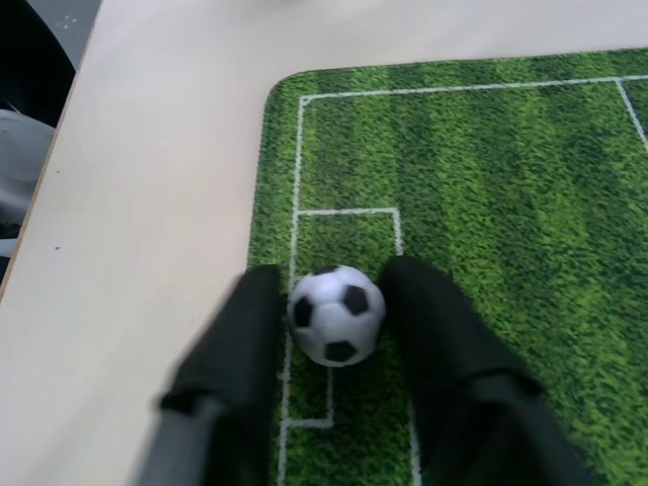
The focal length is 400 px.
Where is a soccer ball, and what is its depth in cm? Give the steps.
Location: (337, 313)
Opposite edges: (326, 270), (348, 364)
Size in the image = sqrt((348 - 326)^2 + (364 - 270)^2) = 97 px
True size ≈ 2.0 cm
Depth = focal length * true size / size in the image = 400 * 2.0 / 97 = 8.2 cm
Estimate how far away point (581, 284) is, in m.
0.10
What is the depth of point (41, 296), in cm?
11.4
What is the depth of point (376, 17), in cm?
15.3
